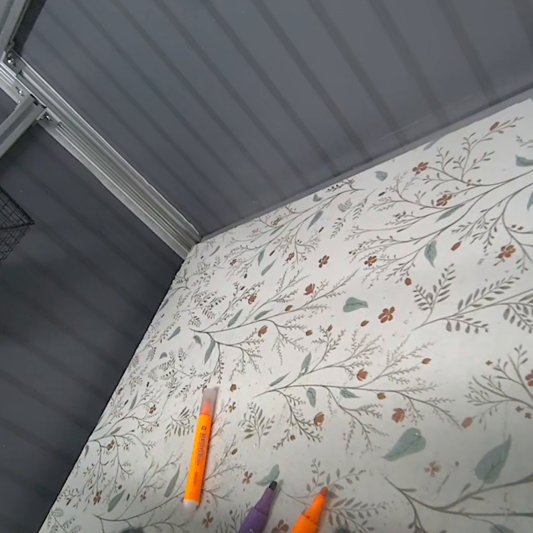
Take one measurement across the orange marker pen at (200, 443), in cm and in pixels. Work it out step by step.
Physical size ~ 13.3 cm
Edges: (191, 506), (209, 387)
Size in pixels = sqrt((209 - 191)**2 + (506 - 387)**2) = 120 px
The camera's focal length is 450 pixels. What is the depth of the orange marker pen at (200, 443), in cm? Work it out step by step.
Depth = focal length * physical size / size in pixels = 450 * 13.3 / 120 = 49.9 cm
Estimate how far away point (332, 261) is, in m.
0.534
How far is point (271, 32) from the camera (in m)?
0.562
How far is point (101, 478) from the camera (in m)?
0.623
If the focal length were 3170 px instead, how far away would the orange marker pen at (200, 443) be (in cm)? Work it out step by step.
Depth = focal length * physical size / size in pixels = 3170 * 13.3 / 120 = 351.3 cm
